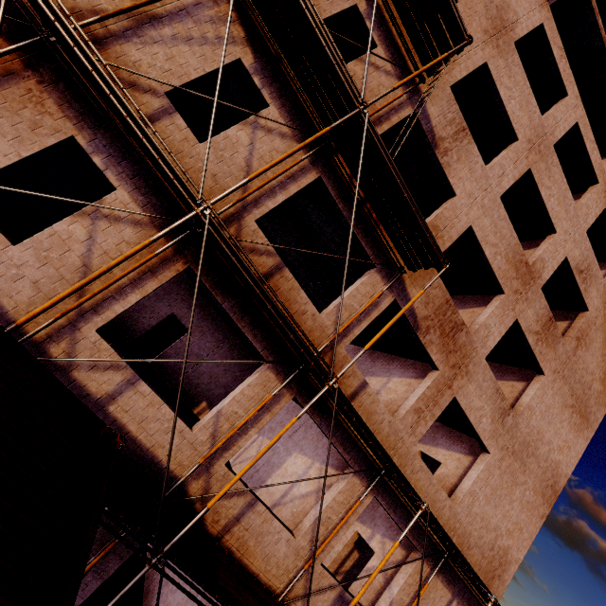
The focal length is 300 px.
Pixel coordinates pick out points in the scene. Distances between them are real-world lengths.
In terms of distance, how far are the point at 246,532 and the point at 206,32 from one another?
11.4 metres

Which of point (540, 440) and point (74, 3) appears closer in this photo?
point (74, 3)

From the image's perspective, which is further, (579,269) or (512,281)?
(579,269)

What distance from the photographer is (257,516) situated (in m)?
7.23

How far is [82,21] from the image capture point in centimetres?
555

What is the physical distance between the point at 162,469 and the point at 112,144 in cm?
669

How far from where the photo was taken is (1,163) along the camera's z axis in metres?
5.31

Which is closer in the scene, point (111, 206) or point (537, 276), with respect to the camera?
point (111, 206)

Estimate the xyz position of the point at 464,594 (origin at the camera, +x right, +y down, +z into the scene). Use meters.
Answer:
(5.40, 9.74, 10.13)

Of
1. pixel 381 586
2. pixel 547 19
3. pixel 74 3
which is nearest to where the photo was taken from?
pixel 74 3

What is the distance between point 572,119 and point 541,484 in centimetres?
1468

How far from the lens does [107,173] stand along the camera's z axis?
19.5ft

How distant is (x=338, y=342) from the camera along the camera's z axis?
809 centimetres

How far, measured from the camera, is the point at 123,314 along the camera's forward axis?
1302 centimetres

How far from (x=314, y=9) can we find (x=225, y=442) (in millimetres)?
9092

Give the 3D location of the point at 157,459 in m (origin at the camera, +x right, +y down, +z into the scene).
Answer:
(-3.05, 3.29, 6.36)

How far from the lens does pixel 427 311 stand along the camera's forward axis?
9344 mm

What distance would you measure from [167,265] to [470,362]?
31.6 feet

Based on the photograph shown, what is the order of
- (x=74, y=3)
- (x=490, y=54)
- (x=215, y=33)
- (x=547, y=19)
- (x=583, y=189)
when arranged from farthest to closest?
1. (x=583, y=189)
2. (x=547, y=19)
3. (x=490, y=54)
4. (x=215, y=33)
5. (x=74, y=3)

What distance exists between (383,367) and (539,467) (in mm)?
7017

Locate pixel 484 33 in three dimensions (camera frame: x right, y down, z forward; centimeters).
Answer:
(613, -911, 1024)

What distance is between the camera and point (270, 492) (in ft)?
33.3

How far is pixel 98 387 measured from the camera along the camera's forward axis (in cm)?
592
